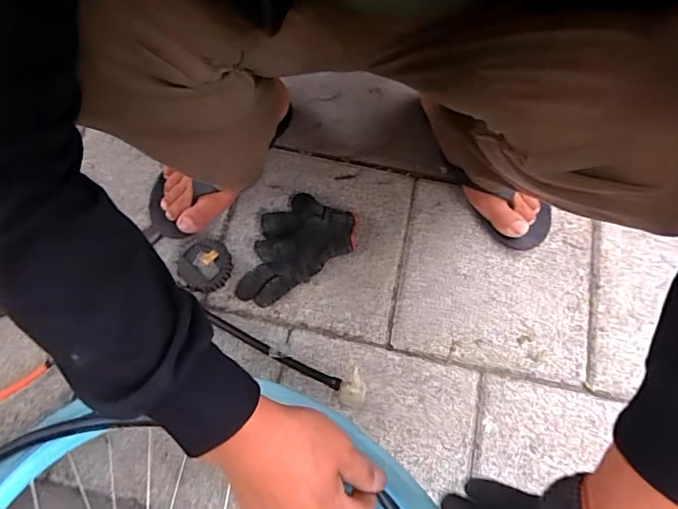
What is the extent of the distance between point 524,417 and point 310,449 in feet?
1.245

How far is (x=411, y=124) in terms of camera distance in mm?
742

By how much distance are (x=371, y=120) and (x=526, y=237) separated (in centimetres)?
27.7

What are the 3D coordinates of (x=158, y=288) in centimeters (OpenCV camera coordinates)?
(-11.9, 2.2, 31.1)

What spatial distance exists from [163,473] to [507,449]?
0.418 m

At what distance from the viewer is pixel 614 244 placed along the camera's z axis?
698mm

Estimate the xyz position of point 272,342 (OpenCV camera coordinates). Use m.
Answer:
(-0.088, 0.115, 0.634)

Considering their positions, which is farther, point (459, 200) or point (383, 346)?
point (459, 200)

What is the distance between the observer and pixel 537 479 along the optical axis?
60.4 cm

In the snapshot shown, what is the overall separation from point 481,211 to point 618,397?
0.282 metres

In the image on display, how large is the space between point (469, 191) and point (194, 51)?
459 millimetres

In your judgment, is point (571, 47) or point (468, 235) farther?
point (468, 235)

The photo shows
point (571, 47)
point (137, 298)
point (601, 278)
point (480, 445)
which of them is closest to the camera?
point (137, 298)

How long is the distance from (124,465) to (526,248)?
23.10 inches

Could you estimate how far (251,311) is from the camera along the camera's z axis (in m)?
0.644

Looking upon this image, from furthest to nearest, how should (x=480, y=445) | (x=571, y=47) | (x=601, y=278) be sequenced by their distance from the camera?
(x=601, y=278)
(x=480, y=445)
(x=571, y=47)

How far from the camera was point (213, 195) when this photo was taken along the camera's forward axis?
640mm

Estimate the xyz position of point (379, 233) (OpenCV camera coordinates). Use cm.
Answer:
(5.4, -3.0, 68.6)

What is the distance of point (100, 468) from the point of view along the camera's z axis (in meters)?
0.573

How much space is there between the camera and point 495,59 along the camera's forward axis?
387 mm

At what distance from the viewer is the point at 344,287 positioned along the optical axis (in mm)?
657

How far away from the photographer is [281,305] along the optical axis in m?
0.647

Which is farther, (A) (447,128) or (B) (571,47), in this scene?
(A) (447,128)
